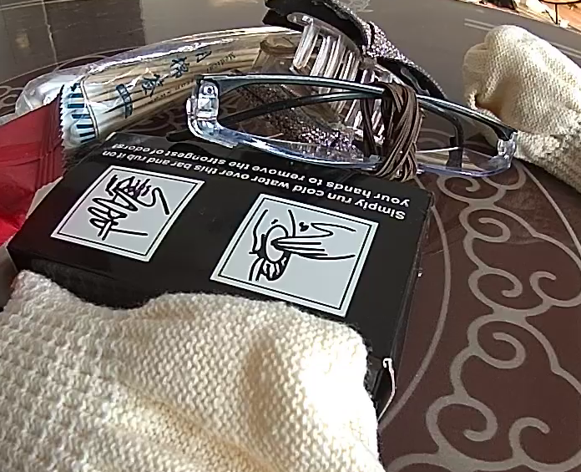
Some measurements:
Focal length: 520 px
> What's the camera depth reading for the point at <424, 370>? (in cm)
13.2 centimeters
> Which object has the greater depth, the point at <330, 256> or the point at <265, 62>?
the point at <265, 62>
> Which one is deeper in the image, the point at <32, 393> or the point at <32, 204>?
the point at <32, 204>
